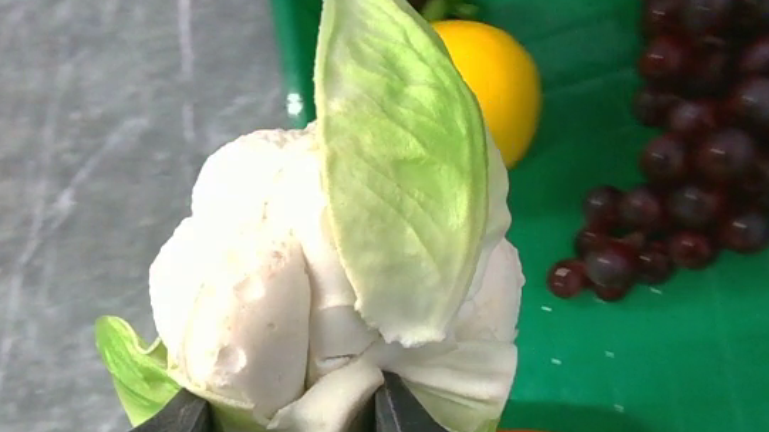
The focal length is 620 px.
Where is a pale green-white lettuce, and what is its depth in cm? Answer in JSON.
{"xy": [337, 276], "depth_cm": 11.7}
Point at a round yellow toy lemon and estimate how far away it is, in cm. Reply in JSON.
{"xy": [492, 60], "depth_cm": 26.0}
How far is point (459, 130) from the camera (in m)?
0.12
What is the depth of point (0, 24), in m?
0.47
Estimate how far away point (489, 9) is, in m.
0.32
